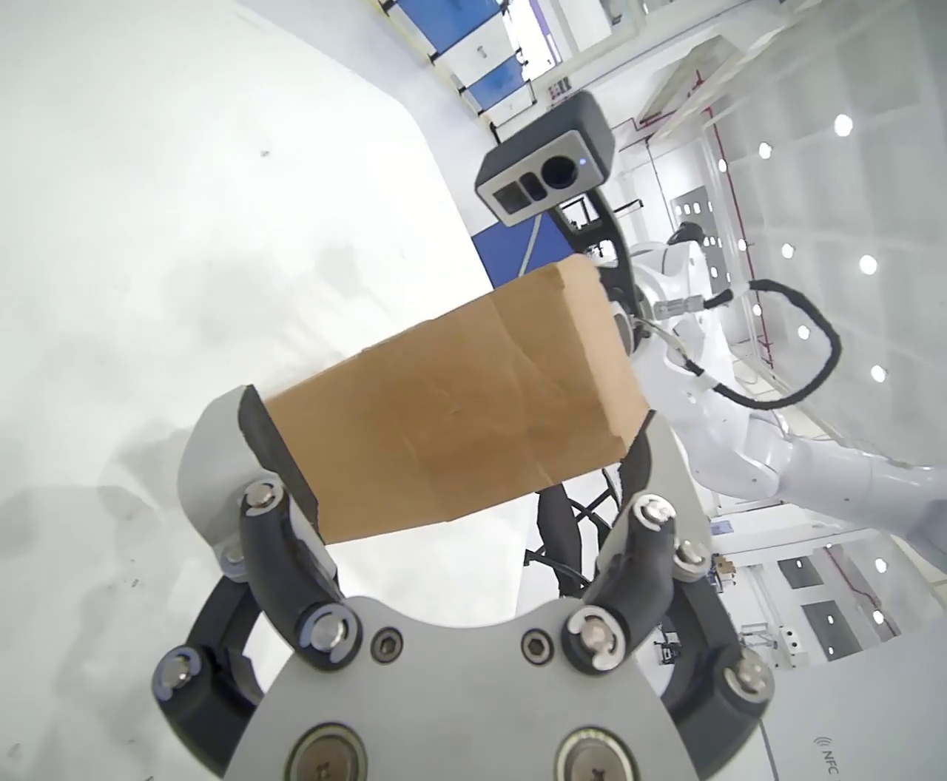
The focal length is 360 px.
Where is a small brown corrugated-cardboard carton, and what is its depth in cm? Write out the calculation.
Location: (514, 394)
Opposite edges: (424, 323), (501, 502)
Size in the image = √((501 - 424)² + (502 - 323)²) = 195 px
Physical size ≈ 7.7 cm
Depth = focal length · physical size / size in the image = 360 · 7.7 / 195 = 14.2 cm
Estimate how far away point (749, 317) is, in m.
6.378
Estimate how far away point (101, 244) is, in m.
0.139
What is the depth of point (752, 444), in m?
0.424
